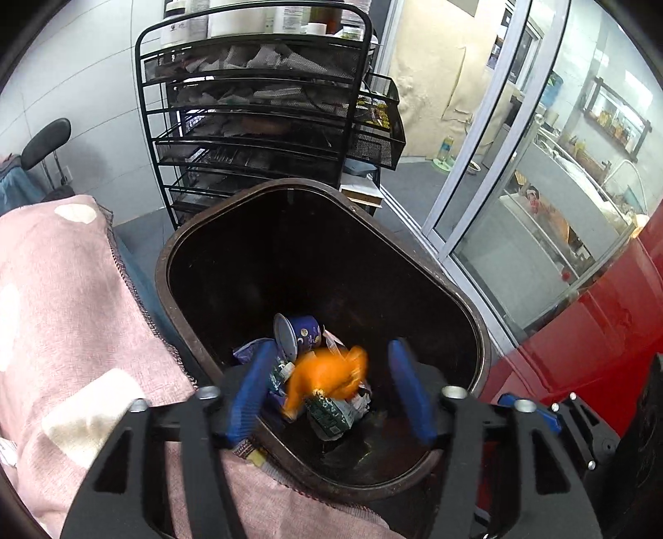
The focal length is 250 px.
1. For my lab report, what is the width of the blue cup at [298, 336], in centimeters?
Roughly 7.9 centimeters.
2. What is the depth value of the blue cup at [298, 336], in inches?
Estimated at 15.9 inches.
